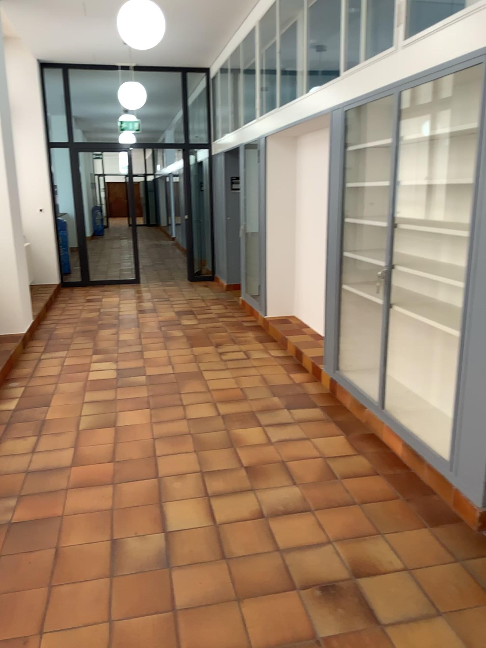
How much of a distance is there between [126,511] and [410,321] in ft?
7.21

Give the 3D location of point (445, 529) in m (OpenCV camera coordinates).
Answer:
(0.98, 1.02, 2.57)

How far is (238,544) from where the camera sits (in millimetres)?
2475

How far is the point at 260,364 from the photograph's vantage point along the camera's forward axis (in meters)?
4.98

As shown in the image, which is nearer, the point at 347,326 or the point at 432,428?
the point at 432,428

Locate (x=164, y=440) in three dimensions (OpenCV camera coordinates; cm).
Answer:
(-50, 81, 349)

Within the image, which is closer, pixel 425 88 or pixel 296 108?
pixel 425 88

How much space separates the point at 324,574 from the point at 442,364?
153 centimetres

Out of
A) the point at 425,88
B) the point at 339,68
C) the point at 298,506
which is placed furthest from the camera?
the point at 339,68

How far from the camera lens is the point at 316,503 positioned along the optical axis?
2.79 m

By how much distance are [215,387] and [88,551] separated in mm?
2114

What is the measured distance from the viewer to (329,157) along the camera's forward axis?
3971 millimetres

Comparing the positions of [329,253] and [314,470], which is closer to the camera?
[314,470]

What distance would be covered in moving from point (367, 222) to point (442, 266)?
888 millimetres

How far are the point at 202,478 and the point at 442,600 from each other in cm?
139

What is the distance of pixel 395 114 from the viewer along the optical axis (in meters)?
3.32

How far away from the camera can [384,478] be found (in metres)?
3.03

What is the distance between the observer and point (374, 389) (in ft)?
13.4

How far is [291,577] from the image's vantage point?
226 centimetres

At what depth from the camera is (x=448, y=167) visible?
10.5ft

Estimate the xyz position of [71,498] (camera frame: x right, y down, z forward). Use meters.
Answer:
(-0.91, 0.97, 2.85)

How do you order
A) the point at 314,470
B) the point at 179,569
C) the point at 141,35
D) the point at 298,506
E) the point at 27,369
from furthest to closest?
the point at 27,369 > the point at 141,35 > the point at 314,470 > the point at 298,506 > the point at 179,569

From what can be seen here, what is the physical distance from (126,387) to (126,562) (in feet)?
7.16
